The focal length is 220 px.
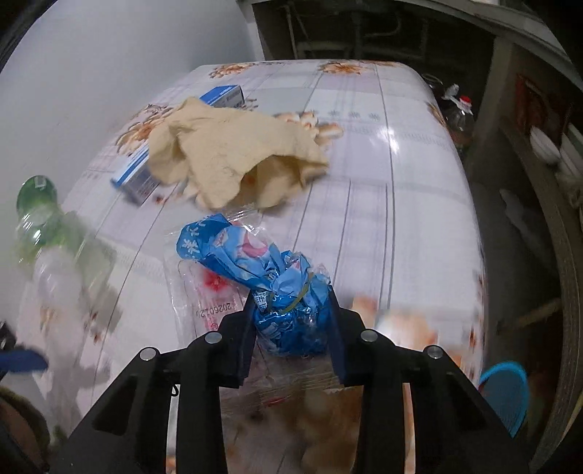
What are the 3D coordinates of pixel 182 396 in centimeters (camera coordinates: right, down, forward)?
(-3.0, 4.3, 4.6)

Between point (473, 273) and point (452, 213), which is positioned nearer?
point (473, 273)

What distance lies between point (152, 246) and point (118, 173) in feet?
0.33

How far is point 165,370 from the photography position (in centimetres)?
5.9

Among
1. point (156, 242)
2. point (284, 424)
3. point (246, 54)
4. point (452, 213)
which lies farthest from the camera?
point (246, 54)

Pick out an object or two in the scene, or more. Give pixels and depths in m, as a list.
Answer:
- crumpled blue plastic wrapper (255,270): 0.104 m

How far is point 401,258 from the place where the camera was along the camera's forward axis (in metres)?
0.13

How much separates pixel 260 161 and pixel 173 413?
0.18m

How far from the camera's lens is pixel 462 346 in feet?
0.30

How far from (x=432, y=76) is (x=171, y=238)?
1171mm

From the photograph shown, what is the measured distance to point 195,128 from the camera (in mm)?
167

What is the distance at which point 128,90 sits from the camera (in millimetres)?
321

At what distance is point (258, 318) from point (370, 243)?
86 millimetres

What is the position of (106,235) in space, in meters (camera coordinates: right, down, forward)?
(-0.201, -0.006, 0.187)

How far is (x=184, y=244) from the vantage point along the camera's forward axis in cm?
10.1

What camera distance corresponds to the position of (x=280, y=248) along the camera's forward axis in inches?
5.87

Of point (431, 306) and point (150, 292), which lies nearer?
point (431, 306)

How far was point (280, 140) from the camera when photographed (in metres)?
0.16
